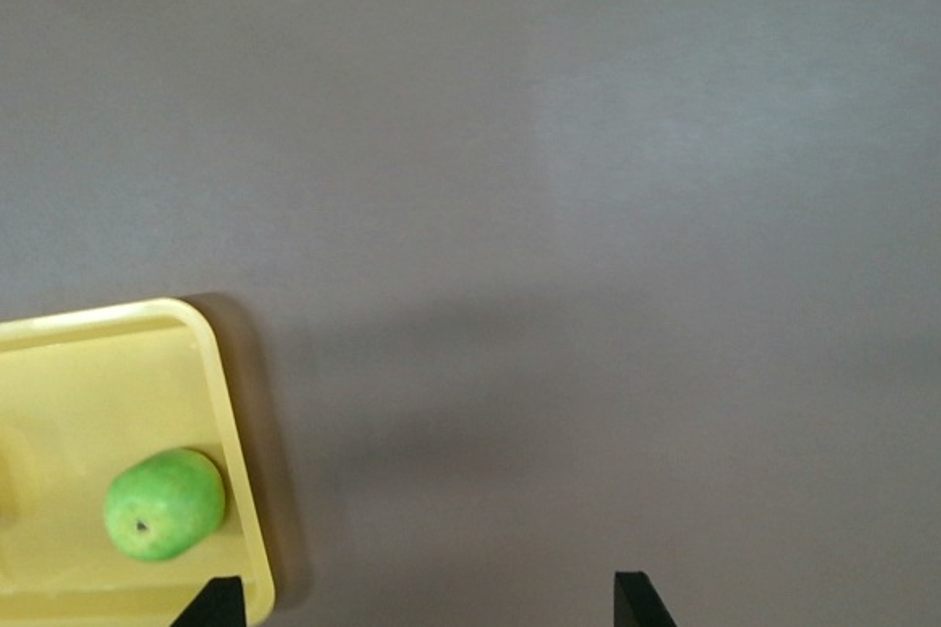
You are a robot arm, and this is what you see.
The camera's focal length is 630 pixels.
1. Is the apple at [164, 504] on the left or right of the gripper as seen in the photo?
Left
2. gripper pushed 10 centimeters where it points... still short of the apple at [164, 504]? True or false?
True
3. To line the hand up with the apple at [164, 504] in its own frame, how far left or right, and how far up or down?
Left: 20.2 centimeters, down: 7.5 centimeters
